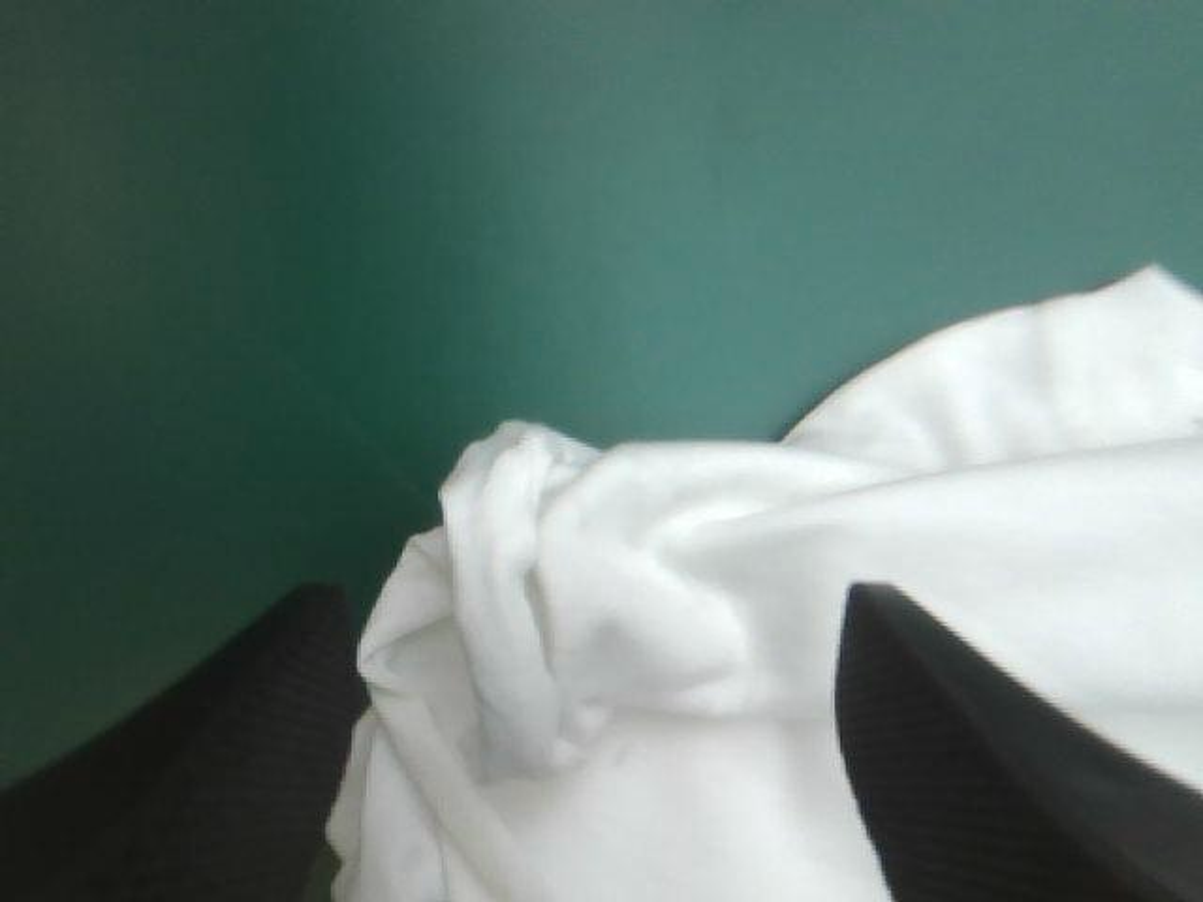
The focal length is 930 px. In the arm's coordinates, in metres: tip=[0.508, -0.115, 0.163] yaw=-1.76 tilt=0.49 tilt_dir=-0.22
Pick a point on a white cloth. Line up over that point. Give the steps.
White cloth: pixel (598, 656)
Where the gripper would land: (598, 600)
Error right in the image ≈ -0.001 m
Error up in the image ≈ -0.012 m
Image right, in the arm's axes = (cos(yaw), sin(yaw)) = (cos(-1.76), sin(-1.76)) = (-0.188, -0.982)
Image up, in the arm's axes = (-sin(yaw), cos(yaw)) = (0.982, -0.188)
Move = error right × image right + error up × image up = -0.001 × (-0.188, -0.982) + (-0.012) × (0.982, -0.188) = (-0.012, 0.003) m
Target = tip + move = (0.508, -0.115) + (-0.012, 0.003) = (0.496, -0.112) m
Length of the move = √((-0.012)² + 0.003²) = 0.012 m
Lined up before moving (within 0.02 m)? 0.012 < 0.02, so yes
